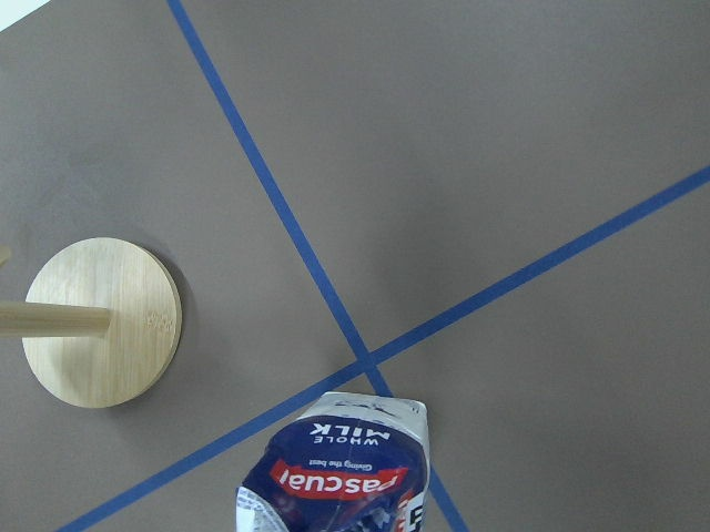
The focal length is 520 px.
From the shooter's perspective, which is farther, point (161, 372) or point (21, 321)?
point (161, 372)

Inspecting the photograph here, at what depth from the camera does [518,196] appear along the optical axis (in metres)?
0.372

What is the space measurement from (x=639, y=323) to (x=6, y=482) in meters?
0.484

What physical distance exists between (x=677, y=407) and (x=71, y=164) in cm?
48.7

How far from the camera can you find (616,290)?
356mm

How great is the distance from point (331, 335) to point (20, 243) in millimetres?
267

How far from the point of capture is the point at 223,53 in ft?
1.355

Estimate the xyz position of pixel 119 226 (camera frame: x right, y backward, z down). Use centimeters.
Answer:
(-18.7, -40.8, -3.4)

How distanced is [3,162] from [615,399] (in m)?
0.508

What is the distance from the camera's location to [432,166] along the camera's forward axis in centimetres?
38.2

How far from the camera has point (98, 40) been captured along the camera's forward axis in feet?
1.409

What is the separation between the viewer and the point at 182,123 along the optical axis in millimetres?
411

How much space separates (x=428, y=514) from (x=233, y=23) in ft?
1.315

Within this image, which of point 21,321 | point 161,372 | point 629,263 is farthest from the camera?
point 161,372

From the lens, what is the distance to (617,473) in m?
0.344

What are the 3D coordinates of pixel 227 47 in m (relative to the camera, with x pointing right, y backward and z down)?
(-0.102, -0.413, -0.178)

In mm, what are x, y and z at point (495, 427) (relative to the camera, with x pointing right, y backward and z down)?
(97, -357, 109)

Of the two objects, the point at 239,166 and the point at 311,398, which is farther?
the point at 239,166

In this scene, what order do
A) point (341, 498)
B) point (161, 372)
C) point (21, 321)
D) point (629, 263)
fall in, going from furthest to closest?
point (161, 372), point (629, 263), point (21, 321), point (341, 498)

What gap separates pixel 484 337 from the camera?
1.195 ft

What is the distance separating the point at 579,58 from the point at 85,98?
390mm

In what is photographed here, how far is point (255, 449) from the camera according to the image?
37.6cm
